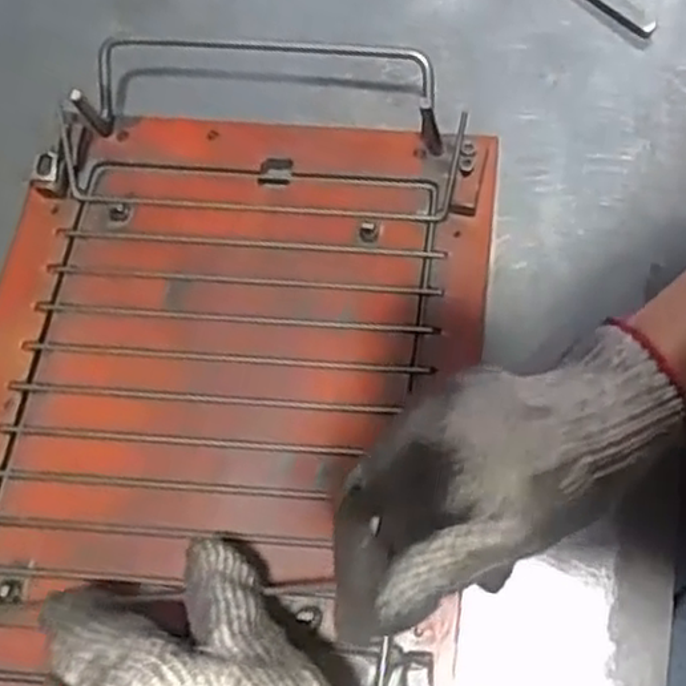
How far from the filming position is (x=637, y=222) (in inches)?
17.58

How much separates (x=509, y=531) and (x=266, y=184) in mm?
244

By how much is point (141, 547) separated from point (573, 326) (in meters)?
0.222

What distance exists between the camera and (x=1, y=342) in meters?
0.475

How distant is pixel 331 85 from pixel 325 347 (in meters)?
0.163

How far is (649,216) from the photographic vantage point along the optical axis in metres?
0.447

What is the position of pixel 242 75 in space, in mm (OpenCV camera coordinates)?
(-57, -157, 515)

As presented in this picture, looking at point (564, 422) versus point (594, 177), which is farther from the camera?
point (594, 177)

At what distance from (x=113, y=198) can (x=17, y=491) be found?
0.492 feet

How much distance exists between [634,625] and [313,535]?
5.85 inches

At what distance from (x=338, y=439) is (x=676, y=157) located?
0.771 ft

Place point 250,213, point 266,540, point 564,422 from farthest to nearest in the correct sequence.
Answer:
1. point 250,213
2. point 266,540
3. point 564,422

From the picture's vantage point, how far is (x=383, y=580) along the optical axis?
320 mm

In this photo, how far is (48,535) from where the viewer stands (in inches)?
17.31

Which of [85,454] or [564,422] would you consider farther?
[85,454]

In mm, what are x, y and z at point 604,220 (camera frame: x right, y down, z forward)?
(139, -65, 450)

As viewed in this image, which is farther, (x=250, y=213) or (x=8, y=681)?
(x=250, y=213)

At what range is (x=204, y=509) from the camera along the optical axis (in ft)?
1.407

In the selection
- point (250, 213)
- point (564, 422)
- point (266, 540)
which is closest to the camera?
point (564, 422)

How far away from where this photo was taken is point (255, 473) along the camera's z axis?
430 millimetres

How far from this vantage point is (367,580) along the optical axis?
32.3 centimetres

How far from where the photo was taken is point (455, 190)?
44.1 cm

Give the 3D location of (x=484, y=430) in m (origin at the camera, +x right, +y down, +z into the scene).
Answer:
(0.051, 0.030, 0.314)
